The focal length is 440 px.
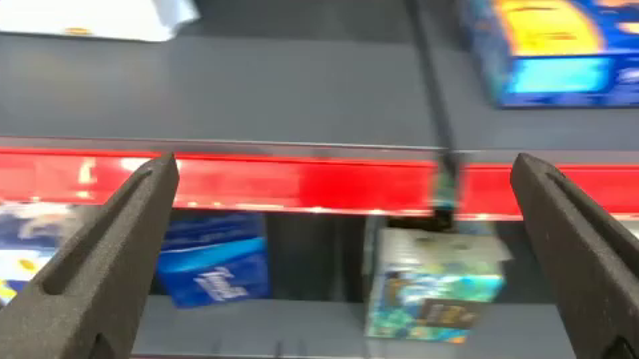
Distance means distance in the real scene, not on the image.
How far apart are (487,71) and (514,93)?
0.04m

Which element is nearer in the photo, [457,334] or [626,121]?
[626,121]

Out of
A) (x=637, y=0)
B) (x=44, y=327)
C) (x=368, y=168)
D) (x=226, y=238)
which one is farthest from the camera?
(x=226, y=238)

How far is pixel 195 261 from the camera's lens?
0.57 meters

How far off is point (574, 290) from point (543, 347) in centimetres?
61.6

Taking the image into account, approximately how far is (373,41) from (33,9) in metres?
0.29

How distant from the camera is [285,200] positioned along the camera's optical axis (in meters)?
0.30

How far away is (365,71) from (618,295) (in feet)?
0.97

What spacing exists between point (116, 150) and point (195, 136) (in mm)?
54

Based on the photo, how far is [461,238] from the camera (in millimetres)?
496

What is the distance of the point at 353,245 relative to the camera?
0.73m

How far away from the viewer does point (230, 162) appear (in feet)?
0.95

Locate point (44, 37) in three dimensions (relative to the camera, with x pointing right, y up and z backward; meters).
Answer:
(-0.246, 0.127, -0.385)

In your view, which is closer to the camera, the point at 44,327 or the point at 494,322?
the point at 44,327

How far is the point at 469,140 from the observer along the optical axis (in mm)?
302

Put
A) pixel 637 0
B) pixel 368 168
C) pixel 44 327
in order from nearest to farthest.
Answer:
1. pixel 44 327
2. pixel 368 168
3. pixel 637 0

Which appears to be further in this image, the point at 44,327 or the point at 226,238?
the point at 226,238

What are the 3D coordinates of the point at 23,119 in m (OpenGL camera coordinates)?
(-0.214, 0.044, -0.310)

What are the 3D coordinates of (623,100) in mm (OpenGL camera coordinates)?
(224, 58, -325)

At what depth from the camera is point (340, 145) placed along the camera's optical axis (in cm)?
29.5

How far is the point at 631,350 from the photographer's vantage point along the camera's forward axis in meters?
0.08

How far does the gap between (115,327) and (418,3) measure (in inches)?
16.89

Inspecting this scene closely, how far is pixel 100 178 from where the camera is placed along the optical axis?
29.4cm
